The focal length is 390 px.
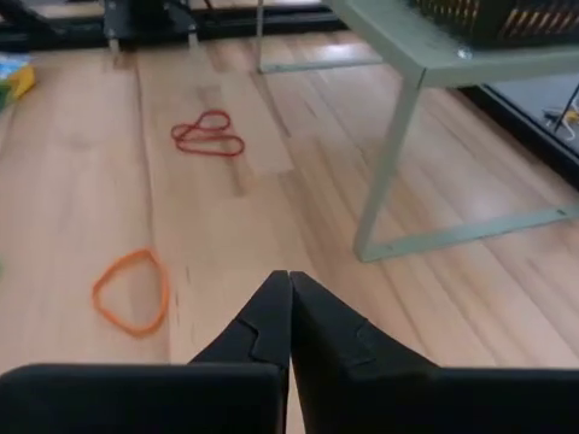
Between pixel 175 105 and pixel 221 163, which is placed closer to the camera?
pixel 221 163

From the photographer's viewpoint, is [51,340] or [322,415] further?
[51,340]

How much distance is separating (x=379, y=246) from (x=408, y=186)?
3.44 inches

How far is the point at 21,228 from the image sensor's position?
292 mm

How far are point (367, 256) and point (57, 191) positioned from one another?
0.267 meters

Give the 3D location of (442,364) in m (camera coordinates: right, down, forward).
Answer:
(0.095, 0.093, 0.252)

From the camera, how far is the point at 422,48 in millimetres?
213

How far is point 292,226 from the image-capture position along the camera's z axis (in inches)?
12.69

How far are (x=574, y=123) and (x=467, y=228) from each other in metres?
2.339

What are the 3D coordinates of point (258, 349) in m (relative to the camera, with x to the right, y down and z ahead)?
(-0.005, 0.022, 0.063)

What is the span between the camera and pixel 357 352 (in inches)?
2.49

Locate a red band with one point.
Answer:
(209, 134)

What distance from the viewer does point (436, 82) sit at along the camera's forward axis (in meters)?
0.205

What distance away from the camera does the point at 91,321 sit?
245 mm

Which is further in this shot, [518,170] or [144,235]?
[518,170]

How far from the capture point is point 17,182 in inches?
12.89

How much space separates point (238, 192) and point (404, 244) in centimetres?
14.6

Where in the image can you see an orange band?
(132, 291)

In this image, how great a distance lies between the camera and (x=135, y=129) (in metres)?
0.397
